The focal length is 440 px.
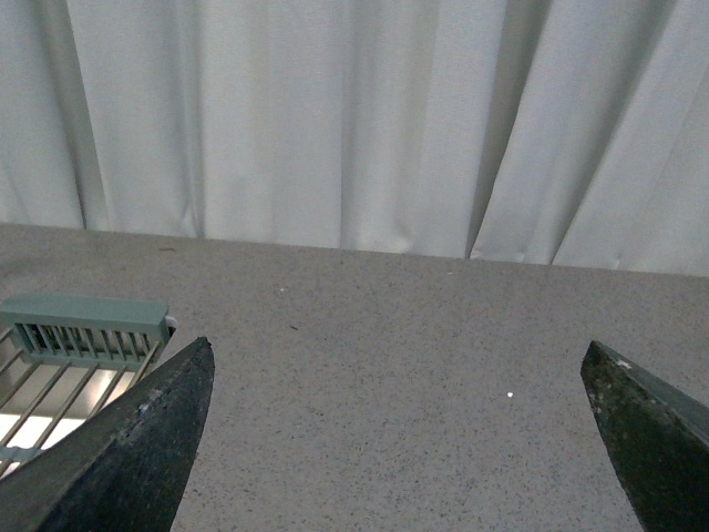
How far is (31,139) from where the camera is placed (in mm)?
597

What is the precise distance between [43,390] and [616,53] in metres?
0.74

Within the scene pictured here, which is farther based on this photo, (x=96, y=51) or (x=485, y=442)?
(x=96, y=51)

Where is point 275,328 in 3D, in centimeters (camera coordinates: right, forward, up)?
(-9.2, 51.8, -6.5)

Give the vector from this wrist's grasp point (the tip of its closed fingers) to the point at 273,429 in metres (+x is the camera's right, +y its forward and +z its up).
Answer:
(-0.083, 0.302, -0.122)

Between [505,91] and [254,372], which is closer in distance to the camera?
[254,372]

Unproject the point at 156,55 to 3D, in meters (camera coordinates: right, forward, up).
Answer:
(-0.244, 0.542, 0.268)

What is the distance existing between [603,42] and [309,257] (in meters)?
0.45

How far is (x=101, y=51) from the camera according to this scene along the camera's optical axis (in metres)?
0.53

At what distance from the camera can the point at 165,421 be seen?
0.255 ft

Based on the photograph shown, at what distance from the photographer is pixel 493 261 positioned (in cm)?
67.2

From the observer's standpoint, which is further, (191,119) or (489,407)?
(191,119)

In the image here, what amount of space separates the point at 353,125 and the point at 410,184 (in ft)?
0.36

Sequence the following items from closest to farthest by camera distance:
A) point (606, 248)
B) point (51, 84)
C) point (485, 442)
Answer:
point (485, 442) → point (51, 84) → point (606, 248)

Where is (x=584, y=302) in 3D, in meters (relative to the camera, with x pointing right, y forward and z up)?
(0.314, 0.600, -0.040)

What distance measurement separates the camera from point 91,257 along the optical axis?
617mm

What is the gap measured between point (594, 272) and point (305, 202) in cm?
44.5

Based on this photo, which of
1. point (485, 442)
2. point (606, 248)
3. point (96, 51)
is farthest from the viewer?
point (606, 248)

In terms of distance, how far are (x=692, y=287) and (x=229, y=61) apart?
0.72 meters

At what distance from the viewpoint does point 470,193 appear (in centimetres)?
60.7

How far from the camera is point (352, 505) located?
0.35 m

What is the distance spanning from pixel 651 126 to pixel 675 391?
1.922ft

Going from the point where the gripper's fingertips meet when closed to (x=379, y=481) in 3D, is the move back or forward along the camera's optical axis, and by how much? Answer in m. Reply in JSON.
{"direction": "forward", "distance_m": 0.265}

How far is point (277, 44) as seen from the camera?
51.6cm

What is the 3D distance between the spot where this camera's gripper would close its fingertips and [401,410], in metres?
0.35

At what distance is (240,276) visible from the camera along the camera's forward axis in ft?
1.97

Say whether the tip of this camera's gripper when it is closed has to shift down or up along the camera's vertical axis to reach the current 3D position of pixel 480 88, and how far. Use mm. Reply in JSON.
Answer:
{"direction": "up", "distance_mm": 242}
